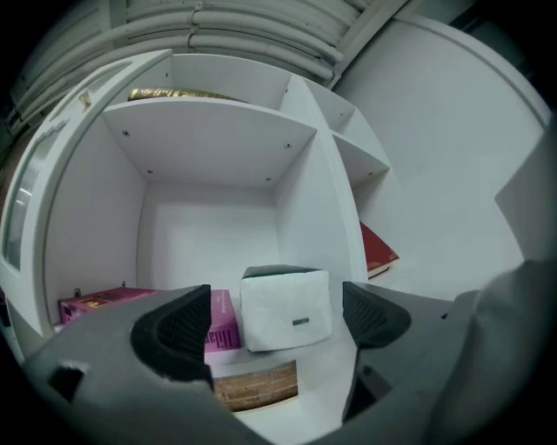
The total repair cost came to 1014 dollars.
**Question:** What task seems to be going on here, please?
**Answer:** Picking or placing items in a cabinet.

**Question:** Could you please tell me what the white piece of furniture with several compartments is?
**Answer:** It is a cabinet with shelves.

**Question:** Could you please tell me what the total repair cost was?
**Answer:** The total repair cost was 1014 dollars.

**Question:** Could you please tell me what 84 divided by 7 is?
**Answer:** 84 divided by 7 is 12.

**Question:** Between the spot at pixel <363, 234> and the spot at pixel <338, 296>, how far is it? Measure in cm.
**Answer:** 22

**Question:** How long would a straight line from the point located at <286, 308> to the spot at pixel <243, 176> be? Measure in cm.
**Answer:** 32

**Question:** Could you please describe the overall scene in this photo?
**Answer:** A wide-angle camera looks into a white cabinet with shelves and an open door that has a glass panel. Several packages and other items rest inside, and the dark fingers of a gripper reach in from the bottom of the view. White pipes or ribbed panels are visible above the cabinet.

